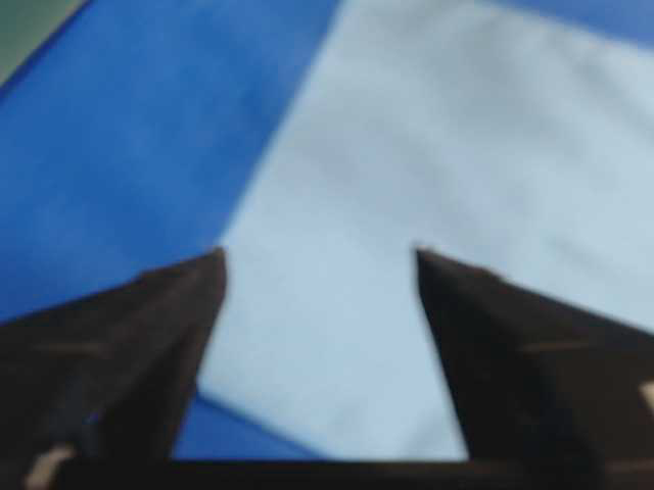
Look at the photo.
Need depth of the point at (249,244) from the camera. I need it in cm.
30.6

What depth does the camera see the point at (565,226) at (cm)?
30.8

The point at (599,39) is less than 70 centimetres from camera, true? Yes or no?
Yes.

Tell me the distance between the point at (356,285) and the point at (393,262). I need it in cm.
2.1

What's the z-distance of the point at (421,334) from the camera (cm)?
28.3

